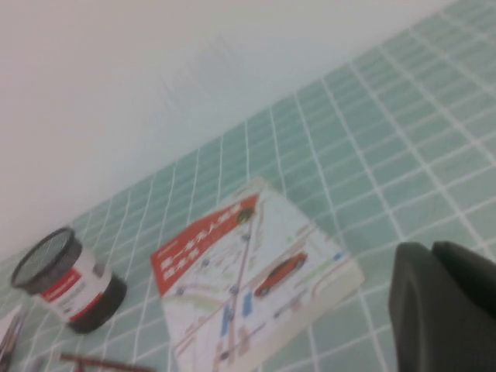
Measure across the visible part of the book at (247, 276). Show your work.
Actual span ≈ 17.9 cm
Edges: (170, 336), (314, 225)
Span in the image = sqrt((314 - 170)^2 + (336 - 225)^2) = 182 px
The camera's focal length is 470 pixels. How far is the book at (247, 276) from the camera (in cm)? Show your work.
Distance = focal length * actual span / span in the image = 470 * 17.9 / 182 = 46.2 cm
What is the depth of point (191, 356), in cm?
42.3
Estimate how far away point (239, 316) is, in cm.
42.4
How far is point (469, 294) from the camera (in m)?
0.088
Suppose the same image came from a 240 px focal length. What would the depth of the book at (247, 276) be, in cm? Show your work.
Distance = focal length * actual span / span in the image = 240 * 17.9 / 182 = 23.6 cm
